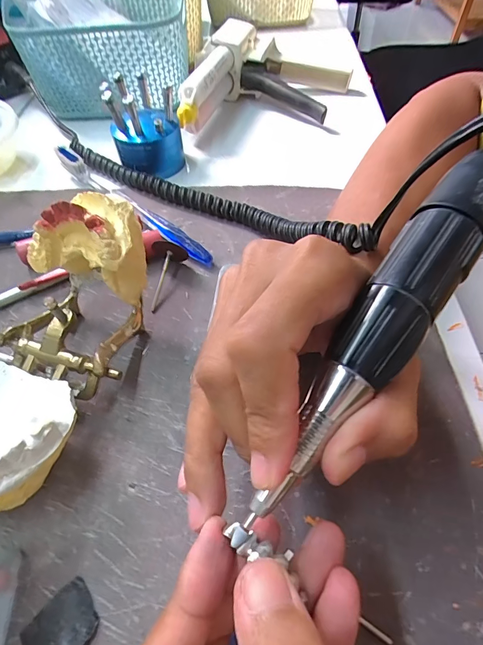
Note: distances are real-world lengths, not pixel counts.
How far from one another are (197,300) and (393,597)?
184mm

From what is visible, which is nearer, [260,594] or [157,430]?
[260,594]

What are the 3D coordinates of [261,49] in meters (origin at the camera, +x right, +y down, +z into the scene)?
(0.021, -0.284, 0.390)

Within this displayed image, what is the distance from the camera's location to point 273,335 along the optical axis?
0.106 meters

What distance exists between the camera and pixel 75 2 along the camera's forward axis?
377mm

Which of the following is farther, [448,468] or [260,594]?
[448,468]

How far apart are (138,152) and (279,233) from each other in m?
0.151

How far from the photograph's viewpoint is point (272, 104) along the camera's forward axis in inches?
15.64

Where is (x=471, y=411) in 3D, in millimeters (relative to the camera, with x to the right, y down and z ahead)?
(123, 48, 200)

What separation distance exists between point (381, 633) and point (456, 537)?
52 millimetres

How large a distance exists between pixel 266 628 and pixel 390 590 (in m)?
0.088

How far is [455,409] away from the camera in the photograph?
0.199 meters

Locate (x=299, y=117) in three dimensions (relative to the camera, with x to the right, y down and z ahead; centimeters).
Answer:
(5.9, -21.0, 38.3)

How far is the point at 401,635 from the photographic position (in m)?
0.146

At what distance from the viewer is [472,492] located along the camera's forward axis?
17.5 cm

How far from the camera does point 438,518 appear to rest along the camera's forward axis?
0.169 m

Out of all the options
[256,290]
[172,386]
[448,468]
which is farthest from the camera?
[172,386]

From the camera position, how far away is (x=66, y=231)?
0.199m

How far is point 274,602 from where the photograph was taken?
99mm

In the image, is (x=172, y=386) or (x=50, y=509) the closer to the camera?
(x=50, y=509)

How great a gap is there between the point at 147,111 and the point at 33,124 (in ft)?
0.521

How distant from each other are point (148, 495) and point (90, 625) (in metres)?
0.051

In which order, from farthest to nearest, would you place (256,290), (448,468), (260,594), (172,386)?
(172,386) → (448,468) → (256,290) → (260,594)
